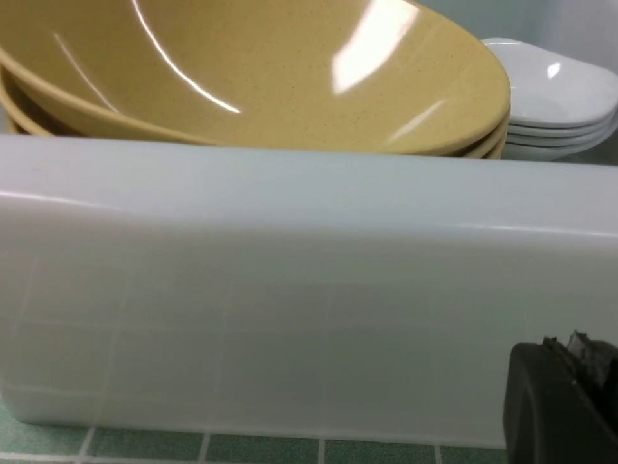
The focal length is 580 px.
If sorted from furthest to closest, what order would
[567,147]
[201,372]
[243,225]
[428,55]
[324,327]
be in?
1. [567,147]
2. [428,55]
3. [201,372]
4. [324,327]
5. [243,225]

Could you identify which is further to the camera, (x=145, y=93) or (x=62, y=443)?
(x=145, y=93)

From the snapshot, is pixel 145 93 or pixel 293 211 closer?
pixel 293 211

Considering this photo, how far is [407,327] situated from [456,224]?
0.04m

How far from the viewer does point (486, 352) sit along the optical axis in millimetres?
162

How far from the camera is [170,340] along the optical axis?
0.17 m

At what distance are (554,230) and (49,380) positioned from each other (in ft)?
0.56

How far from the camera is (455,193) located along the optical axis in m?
0.13

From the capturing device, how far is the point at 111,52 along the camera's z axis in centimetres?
29.3

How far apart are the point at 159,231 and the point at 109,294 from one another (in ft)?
0.12

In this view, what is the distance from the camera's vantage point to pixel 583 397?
9.1cm

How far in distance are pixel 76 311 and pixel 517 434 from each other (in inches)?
4.67

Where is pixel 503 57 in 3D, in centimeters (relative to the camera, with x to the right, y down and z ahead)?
(15.1, -13.6, 44.9)

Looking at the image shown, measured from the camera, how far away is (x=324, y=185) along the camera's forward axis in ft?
0.44

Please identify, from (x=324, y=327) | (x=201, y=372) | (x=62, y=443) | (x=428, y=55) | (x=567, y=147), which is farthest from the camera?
(x=567, y=147)

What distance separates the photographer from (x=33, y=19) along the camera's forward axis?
24.4 centimetres

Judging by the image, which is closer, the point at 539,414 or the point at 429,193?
the point at 539,414

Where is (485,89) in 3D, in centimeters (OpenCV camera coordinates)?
(7.8, -6.3, 25.5)

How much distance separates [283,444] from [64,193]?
14.7cm

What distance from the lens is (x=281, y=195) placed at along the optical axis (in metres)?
0.13

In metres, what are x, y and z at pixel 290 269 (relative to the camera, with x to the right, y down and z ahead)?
(-0.004, 0.009, 0.137)

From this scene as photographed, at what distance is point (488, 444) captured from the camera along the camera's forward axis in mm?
223

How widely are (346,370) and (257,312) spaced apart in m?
0.04
